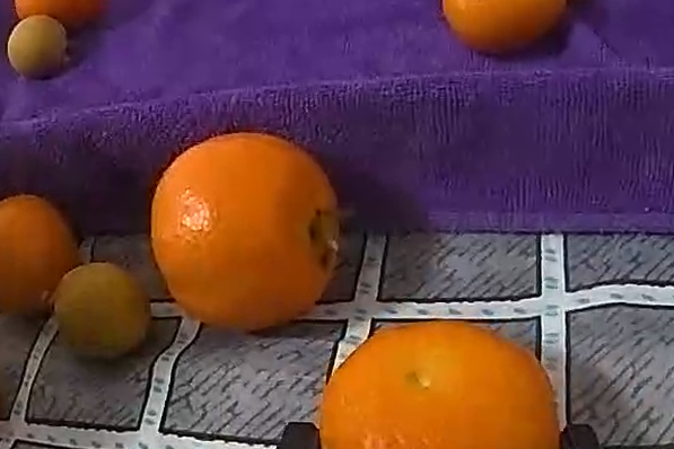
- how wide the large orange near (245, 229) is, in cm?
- 4.0 cm
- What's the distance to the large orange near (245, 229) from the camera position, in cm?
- 13.2 cm
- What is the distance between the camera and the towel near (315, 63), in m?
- 0.216 m
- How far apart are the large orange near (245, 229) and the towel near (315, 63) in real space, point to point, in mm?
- 102 mm
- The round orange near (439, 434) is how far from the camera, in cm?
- 10.1 cm
